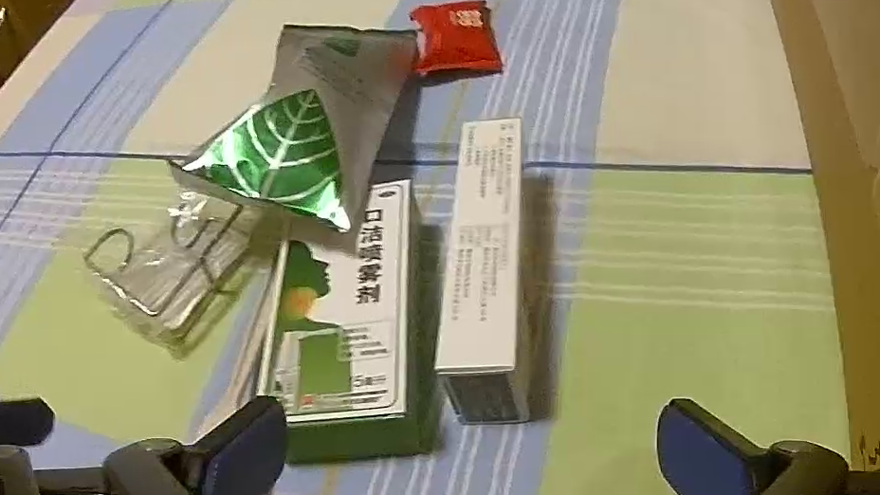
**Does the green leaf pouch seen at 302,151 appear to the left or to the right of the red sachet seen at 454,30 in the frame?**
Left.

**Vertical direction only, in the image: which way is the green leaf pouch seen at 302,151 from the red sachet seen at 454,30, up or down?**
Down.

